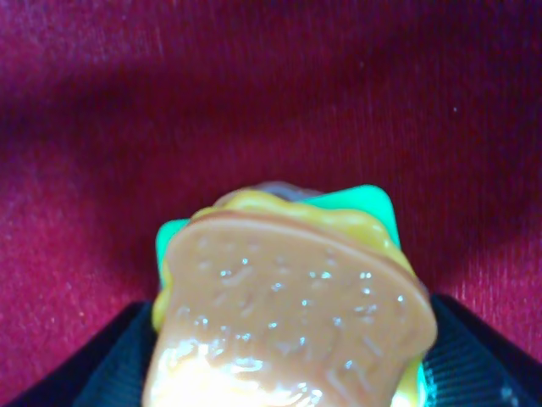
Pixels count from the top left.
[request] Estimate, in the real 3D scene, the distance from point (282, 53) to point (191, 138). Reply in plain English.
[reply] approx 2.7 centimeters
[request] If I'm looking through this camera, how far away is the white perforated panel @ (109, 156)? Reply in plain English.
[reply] I can't tell, because I don't see any white perforated panel.
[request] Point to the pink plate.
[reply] There isn't a pink plate in this view.
[request] closest to cam between point (158, 376) and point (533, 239)? Reply in plain English.
[reply] point (158, 376)
[request] Give the pixel coordinates of a toy sandwich.
[reply] (288, 296)
